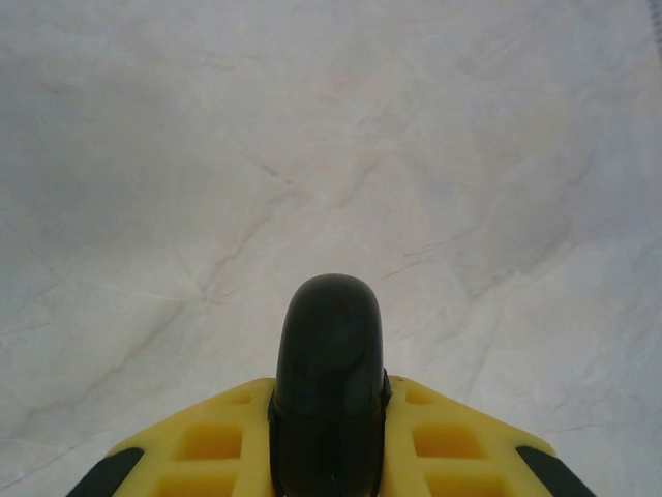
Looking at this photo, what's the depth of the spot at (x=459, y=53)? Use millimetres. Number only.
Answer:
293
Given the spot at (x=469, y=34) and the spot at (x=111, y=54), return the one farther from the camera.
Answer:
spot at (x=469, y=34)
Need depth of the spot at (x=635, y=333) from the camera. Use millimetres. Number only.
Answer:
389
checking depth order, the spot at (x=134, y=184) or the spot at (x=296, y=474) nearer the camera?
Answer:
spot at (x=296, y=474)
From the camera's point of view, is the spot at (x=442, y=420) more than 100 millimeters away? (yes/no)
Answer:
no
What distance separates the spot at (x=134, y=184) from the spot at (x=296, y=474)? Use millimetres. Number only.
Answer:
137
